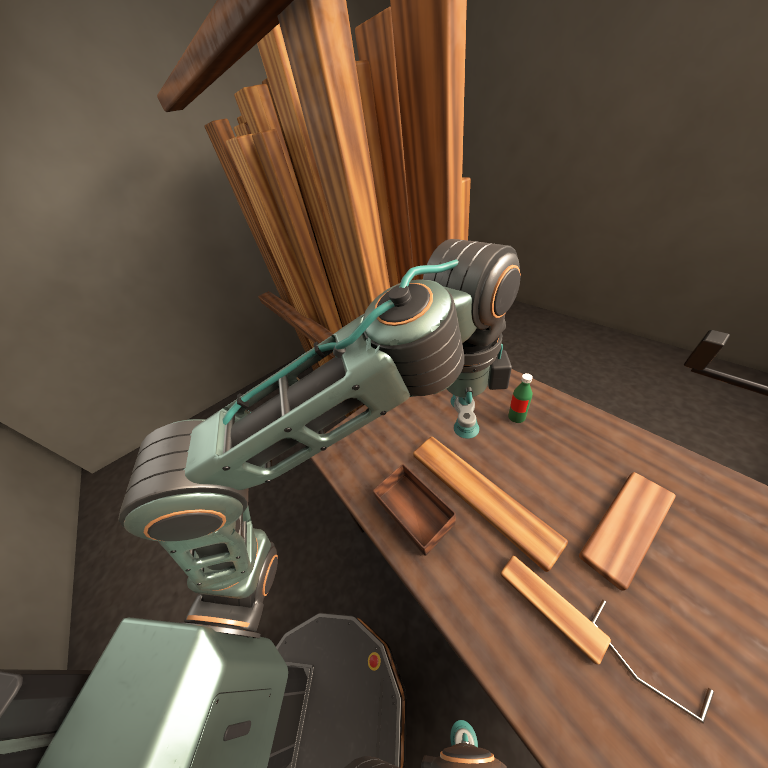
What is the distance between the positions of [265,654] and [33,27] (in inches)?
104.42

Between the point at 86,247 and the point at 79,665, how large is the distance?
7.349ft

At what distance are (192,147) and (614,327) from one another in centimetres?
348.3

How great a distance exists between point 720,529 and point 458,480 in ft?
2.122

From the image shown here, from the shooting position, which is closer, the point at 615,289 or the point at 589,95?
the point at 589,95

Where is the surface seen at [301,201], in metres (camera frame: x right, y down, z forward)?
(-0.476, -1.053, 1.600)

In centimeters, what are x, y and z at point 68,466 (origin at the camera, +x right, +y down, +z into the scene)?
(-248.0, 64.8, 218.0)

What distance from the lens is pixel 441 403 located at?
1.152 metres

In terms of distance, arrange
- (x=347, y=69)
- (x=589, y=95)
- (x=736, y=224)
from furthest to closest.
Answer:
1. (x=589, y=95)
2. (x=736, y=224)
3. (x=347, y=69)

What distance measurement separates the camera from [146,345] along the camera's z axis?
2.078m

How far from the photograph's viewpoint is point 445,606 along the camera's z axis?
68.4cm

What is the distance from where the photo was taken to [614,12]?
1595 mm

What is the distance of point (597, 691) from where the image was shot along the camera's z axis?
553 millimetres

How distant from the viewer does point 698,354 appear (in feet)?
2.351

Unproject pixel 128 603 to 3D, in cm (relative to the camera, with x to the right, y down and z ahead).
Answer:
(-139.3, 119.7, 151.3)

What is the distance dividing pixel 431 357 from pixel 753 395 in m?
2.846

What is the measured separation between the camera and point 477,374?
0.989 feet

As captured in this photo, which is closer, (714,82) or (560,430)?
(560,430)

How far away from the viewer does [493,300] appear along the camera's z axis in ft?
0.736

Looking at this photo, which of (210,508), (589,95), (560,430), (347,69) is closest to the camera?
(210,508)

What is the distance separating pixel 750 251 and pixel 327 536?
3.053m

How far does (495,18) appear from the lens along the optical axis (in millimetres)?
1982

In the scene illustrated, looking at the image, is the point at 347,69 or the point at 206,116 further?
the point at 206,116
